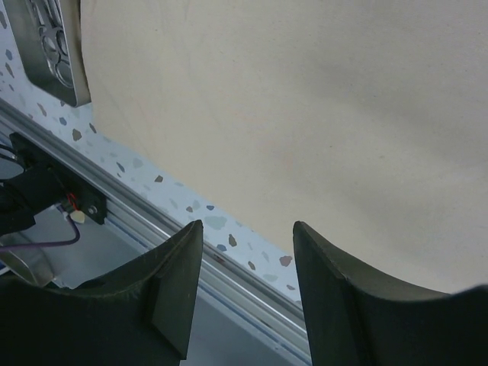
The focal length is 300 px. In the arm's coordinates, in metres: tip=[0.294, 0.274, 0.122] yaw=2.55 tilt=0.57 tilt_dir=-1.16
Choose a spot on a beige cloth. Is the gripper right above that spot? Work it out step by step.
Beige cloth: pixel (334, 114)
Spot straight below the gripper: (316, 143)
Gap right in the picture: about 0.010 m
Gap up in the picture: about 0.025 m
Picture right, in the arm's axes = (cos(yaw), sin(yaw)) = (cos(2.55), sin(2.55)) = (-0.830, 0.558)
Picture up, in the arm's axes = (-sin(yaw), cos(yaw)) = (-0.558, -0.830)
Move = gap right * picture right + gap up * picture up = 0.010 * (-0.830, 0.558) + 0.025 * (-0.558, -0.830) = (-0.022, -0.015) m
New position = tip + move = (0.294, 0.274) + (-0.022, -0.015) = (0.272, 0.259) m
Distance to move = sqrt((-0.022)^2 + (-0.015)^2) = 0.027 m
Lined up (within 0.02 m)? 0.027 >= 0.02, so no
